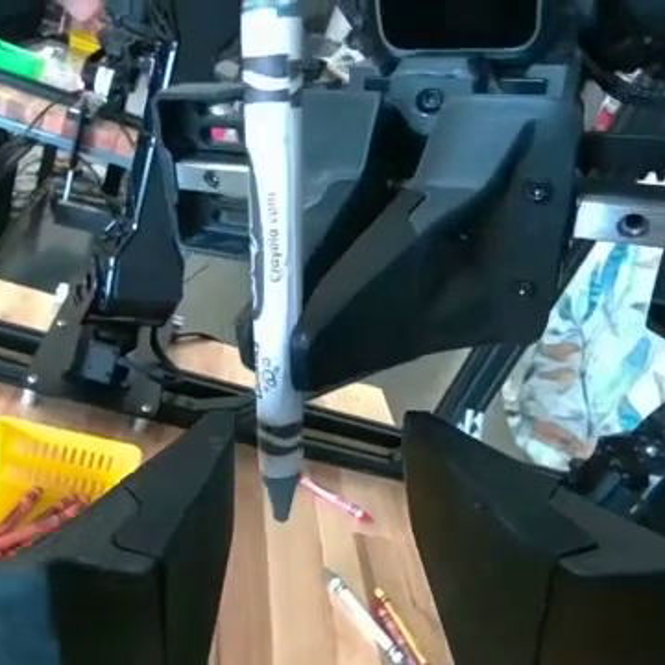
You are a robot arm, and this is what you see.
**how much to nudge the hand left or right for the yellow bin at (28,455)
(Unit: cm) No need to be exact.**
left 20 cm

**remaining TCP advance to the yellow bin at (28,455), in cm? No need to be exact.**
30 cm

